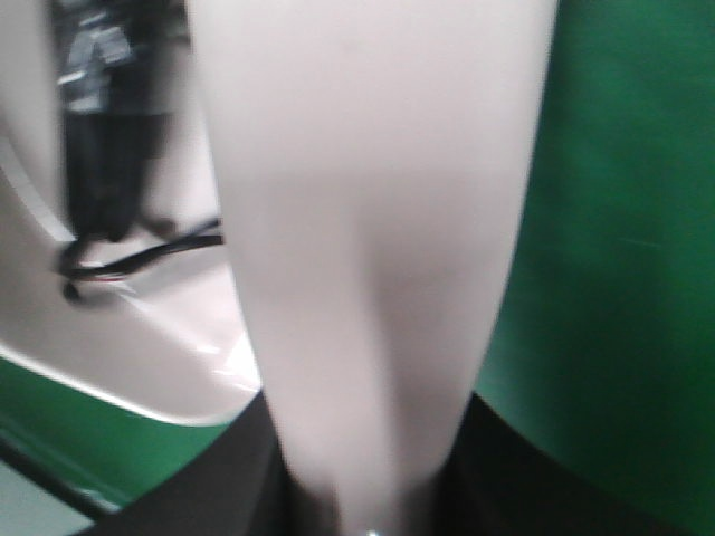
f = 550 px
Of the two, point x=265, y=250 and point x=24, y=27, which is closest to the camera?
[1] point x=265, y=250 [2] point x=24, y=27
1
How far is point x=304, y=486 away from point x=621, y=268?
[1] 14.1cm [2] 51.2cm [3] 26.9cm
1
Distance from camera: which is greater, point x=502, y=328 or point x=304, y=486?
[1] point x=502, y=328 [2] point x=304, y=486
1
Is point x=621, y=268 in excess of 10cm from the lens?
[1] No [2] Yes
2
